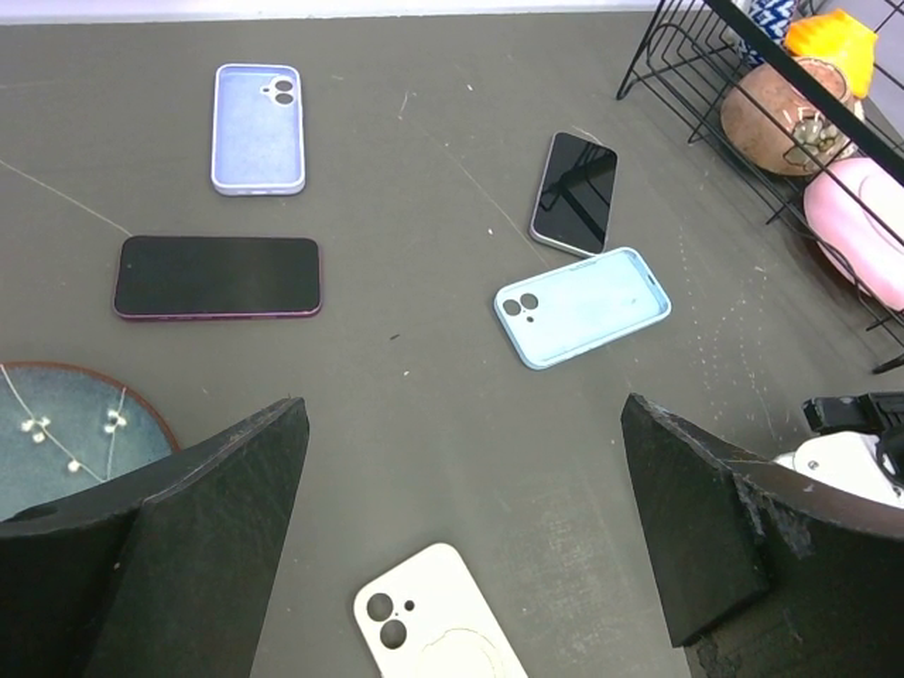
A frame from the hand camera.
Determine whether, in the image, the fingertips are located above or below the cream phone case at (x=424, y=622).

above

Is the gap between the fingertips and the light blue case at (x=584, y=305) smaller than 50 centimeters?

yes

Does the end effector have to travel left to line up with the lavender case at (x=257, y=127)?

yes

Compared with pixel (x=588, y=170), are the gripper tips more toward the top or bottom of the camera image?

bottom

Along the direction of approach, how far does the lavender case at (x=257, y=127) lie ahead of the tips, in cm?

38.6

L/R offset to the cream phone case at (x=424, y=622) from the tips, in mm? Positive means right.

-23

